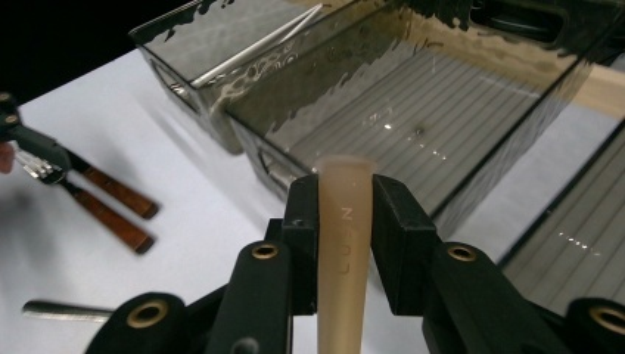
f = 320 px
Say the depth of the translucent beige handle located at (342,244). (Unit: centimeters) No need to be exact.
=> About 8 cm.
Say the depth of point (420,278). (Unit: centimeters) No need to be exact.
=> About 7 cm.
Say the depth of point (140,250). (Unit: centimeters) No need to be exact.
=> About 24 cm.
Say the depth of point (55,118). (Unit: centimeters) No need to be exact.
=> About 38 cm.
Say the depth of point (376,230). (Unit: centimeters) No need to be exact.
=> About 9 cm.
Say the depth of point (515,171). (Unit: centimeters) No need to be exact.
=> About 24 cm.
